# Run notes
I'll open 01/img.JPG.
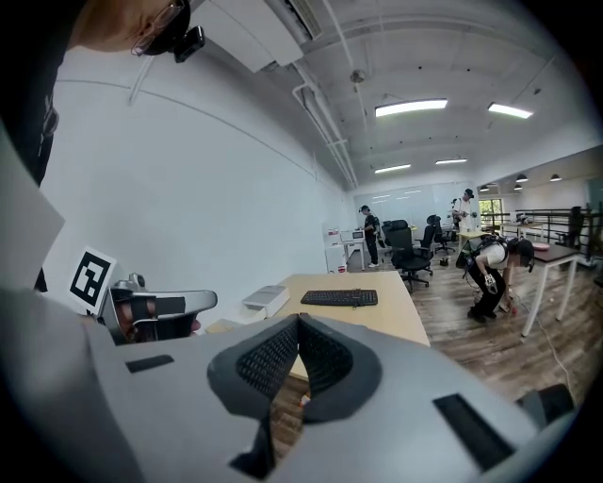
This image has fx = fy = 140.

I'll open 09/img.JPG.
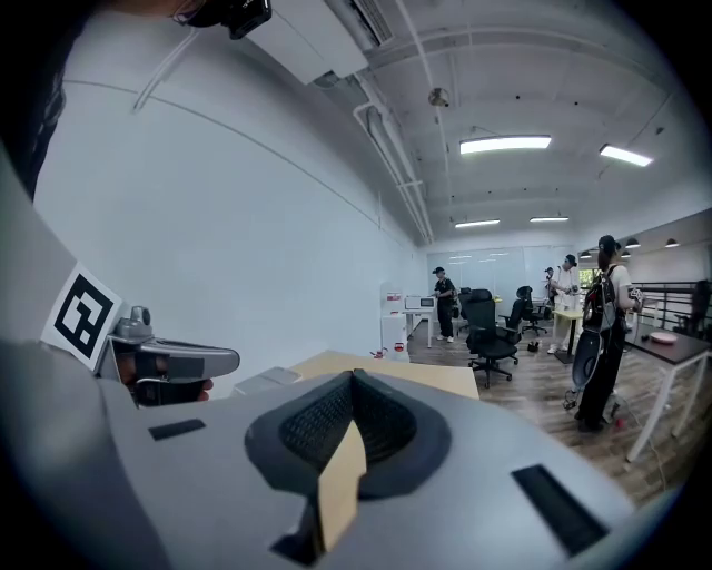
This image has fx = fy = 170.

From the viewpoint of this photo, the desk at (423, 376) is 77 cm away.
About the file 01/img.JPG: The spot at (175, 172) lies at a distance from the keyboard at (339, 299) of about 112 cm.
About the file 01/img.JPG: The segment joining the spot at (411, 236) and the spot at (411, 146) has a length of 362 cm.
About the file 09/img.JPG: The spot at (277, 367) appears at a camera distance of 74 cm.
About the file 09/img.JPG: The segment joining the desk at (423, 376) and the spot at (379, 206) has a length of 233 cm.
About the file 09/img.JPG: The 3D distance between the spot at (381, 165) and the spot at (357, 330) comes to 265 cm.
